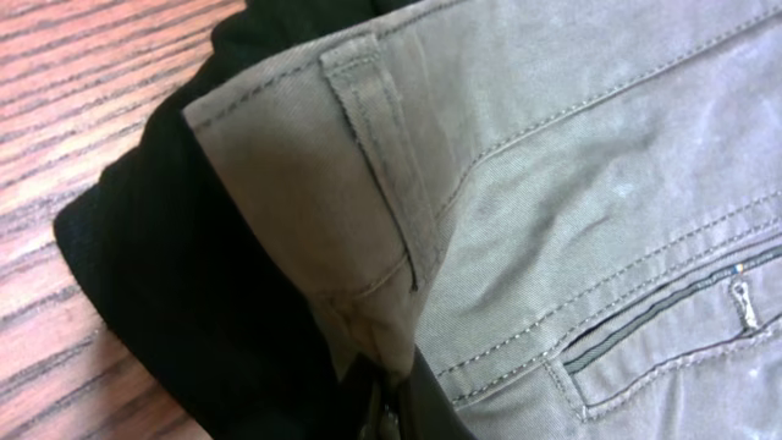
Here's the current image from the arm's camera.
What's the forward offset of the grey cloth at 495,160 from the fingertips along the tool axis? 2.8 centimetres
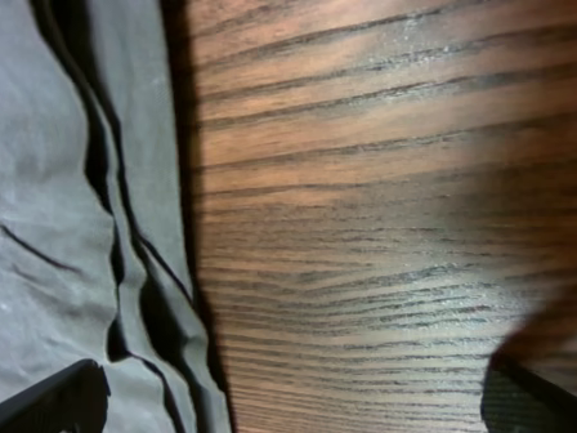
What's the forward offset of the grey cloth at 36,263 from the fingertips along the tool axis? 4.6 centimetres
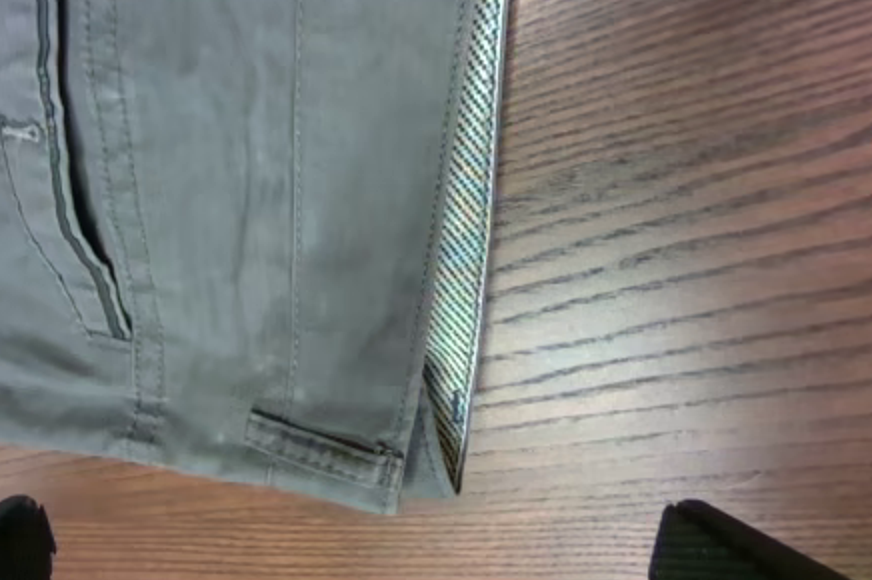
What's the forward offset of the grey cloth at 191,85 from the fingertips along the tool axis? 11.6 centimetres
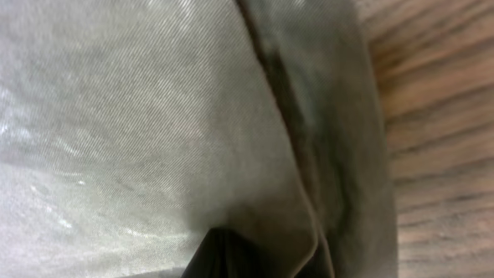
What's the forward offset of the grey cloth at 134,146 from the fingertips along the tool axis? 1.0 centimetres
